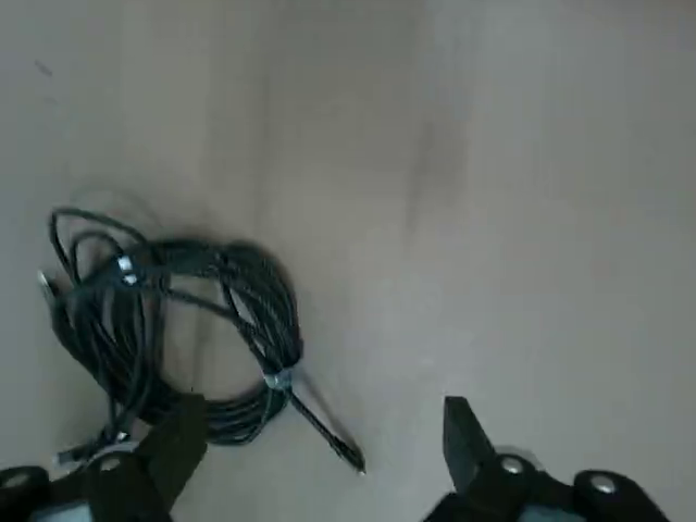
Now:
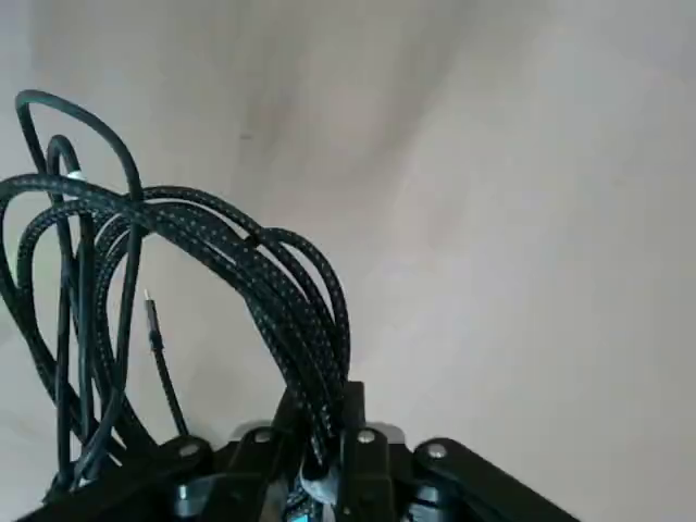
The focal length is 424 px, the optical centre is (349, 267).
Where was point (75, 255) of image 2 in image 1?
moved
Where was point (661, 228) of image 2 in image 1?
[596, 345]
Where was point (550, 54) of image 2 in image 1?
[398, 199]
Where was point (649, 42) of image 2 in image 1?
[494, 164]
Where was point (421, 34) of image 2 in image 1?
[251, 213]
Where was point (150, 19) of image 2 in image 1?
out of view
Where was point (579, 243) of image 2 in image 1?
[513, 385]
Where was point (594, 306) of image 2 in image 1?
[562, 450]
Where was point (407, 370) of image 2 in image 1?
out of view
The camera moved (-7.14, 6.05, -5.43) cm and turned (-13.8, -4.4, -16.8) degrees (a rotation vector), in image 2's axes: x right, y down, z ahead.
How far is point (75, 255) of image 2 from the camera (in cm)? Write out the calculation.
Match in image 1: it moved, so can't triangulate
Estimated depth ≈ 17.6 cm
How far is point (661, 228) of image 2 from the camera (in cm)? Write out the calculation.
Match in image 1: (596, 345)
Lens distortion: small
Corrected for the turn = (596, 345) rotated by (13.8, 4.4, 16.8) degrees = (612, 318)
Disparity in y = 318 - 228 = 90 px
Pixels from centre = 318 - 267 = 51 px
Depth = (focal length × move down - pixels from centre × move ahead) / disparity = (424 × 6.05 - 51 × (-5.43)) / 90 = (2565.2 - (-276.93)) / 90 = 2842.13 / 90 = 31.6 cm
